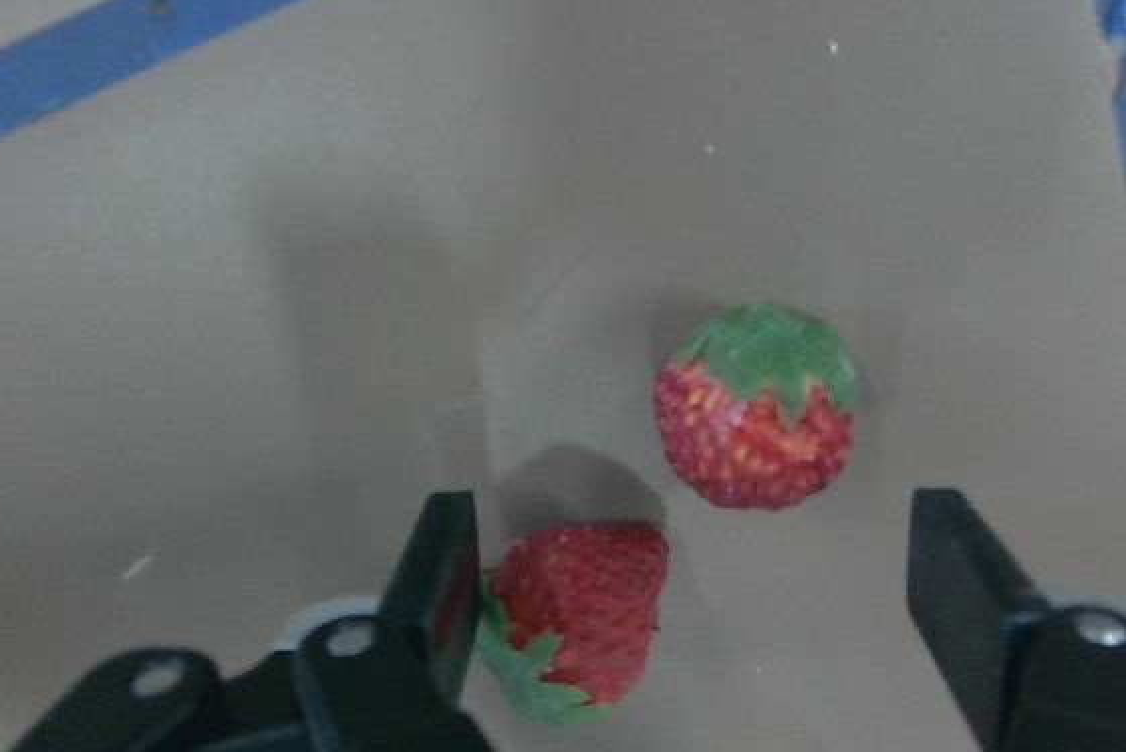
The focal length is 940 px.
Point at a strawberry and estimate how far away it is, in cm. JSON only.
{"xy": [754, 400], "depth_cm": 13.8}
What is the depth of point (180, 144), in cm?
13.5
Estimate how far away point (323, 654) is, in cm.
10.2
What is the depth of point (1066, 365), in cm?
18.2
